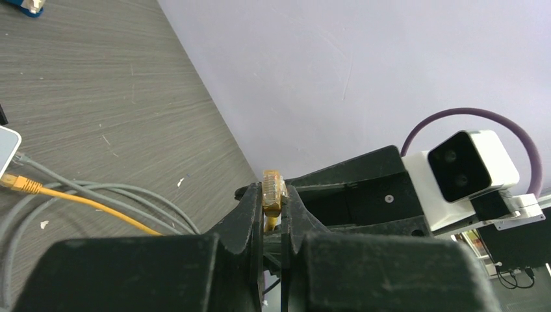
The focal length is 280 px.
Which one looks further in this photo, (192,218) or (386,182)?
(192,218)

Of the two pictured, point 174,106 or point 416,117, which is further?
point 416,117

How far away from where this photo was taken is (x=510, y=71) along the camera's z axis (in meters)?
0.613

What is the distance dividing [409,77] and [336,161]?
0.895 ft

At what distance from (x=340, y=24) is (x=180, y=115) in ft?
1.427

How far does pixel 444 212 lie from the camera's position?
0.654 ft

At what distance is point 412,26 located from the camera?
0.636 meters

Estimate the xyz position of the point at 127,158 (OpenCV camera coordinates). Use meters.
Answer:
(-0.236, 0.001, 0.445)

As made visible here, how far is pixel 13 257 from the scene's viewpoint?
27.6 centimetres

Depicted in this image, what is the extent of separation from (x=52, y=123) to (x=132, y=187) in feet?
0.434

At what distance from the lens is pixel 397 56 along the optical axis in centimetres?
66.1

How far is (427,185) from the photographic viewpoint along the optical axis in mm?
206

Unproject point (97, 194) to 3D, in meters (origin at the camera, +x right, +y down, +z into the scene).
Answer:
(-0.238, 0.048, 0.372)

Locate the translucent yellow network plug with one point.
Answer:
[273,190]

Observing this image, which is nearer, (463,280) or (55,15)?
(463,280)

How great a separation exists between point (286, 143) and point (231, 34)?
0.326 meters

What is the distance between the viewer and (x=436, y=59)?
2.108ft

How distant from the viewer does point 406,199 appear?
19.6 centimetres
